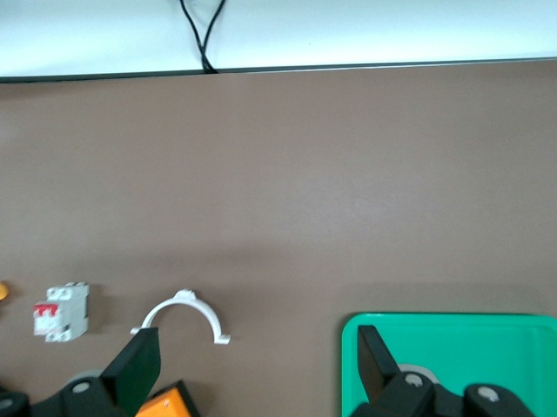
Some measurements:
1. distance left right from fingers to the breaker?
left 30.1 cm
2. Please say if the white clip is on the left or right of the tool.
left
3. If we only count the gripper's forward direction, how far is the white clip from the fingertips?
35.2 cm
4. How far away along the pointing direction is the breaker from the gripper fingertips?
30.5 cm
